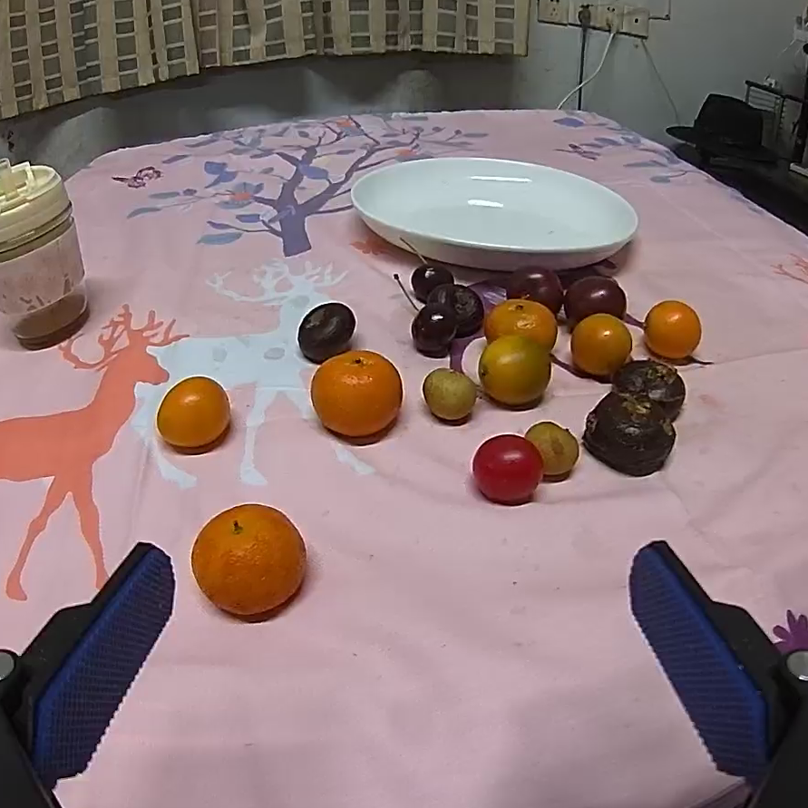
Input: Would the red cherry tomato at column 507, row 462 fit inside a box that only just holds the jar?
Output: Yes.
Input: A crop window is centered on the jar. To re-center it on the red cherry tomato at column 507, row 462, which way should it slide, right or left?
Output: Right.
Input: Does the jar appear somewhere other than right of the photo's centre?
Output: Yes.
Input: If the aim is to nudge the dark round fruit at column 326, row 331 so it ends up nearer the red cherry tomato at column 507, row 462, should the gripper contact the dark round fruit at column 326, row 331 on its left or right side from the camera's perspective?
Output: Left.
Input: Would the red cherry tomato at column 507, row 462 fit inside a box that only just holds the jar?
Output: Yes.
